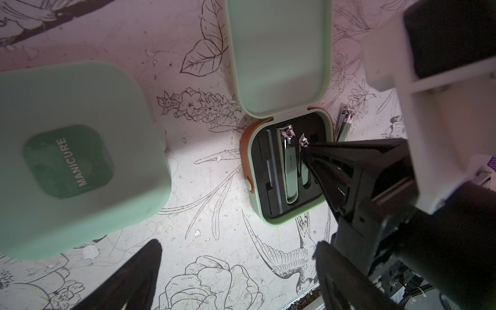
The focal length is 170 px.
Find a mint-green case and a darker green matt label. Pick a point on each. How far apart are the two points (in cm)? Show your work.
Mint-green case: pixel (85, 178), depth ~ 11.5 cm
Darker green matt label: pixel (68, 159), depth ~ 11.0 cm
Difference in the image plane ~ 1.3 cm
Depth difference = 11.5 - 11.0 = 0.5 cm
Distance = sqrt(difference in the image plane**2 + depth difference**2) = sqrt(1.3**2 + 0.5**2) = 1.4 cm
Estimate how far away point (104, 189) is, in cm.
11.9
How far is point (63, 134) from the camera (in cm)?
10.7
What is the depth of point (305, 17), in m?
0.184
